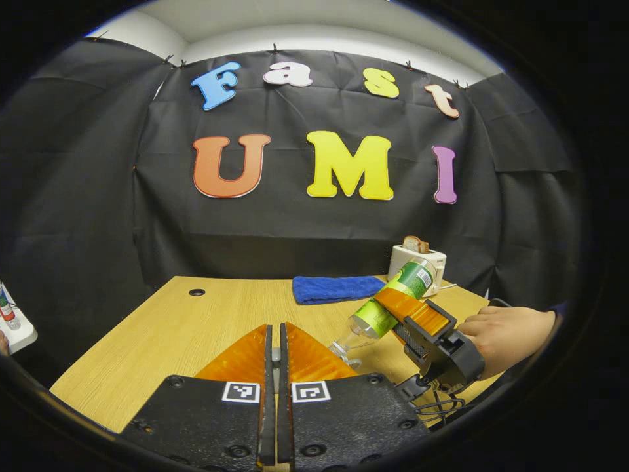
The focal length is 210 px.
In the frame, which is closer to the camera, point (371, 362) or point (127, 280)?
point (371, 362)

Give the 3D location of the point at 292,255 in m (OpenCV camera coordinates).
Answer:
(-0.078, 0.079, 0.748)

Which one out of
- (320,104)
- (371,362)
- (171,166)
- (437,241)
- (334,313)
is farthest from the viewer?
(437,241)

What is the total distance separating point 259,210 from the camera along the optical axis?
2.374 ft

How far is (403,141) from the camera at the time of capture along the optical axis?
0.764 m

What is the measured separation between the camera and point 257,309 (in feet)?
1.656

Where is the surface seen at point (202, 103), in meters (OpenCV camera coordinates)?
(-0.472, -0.706, 0.677)

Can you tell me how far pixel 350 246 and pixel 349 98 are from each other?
0.735 m

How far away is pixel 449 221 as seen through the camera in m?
0.808

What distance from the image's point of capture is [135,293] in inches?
23.29

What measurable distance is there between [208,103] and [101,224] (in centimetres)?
74.8

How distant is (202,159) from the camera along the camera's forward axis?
0.690m

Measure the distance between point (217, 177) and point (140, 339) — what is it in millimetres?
665

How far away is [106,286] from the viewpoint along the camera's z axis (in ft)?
1.484

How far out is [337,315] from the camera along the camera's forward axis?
50.9 cm

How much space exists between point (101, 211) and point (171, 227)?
30.8cm

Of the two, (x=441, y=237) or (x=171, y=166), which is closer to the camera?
(x=171, y=166)

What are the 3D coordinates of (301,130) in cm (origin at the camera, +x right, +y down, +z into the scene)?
(-3.1, -47.3, 73.0)

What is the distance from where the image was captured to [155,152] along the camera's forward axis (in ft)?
2.041

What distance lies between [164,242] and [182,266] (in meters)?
0.137

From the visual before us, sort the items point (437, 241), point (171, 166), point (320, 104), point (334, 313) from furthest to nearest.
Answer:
point (437, 241), point (320, 104), point (171, 166), point (334, 313)

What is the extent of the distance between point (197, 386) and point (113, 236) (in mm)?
829

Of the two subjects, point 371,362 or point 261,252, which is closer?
point 371,362
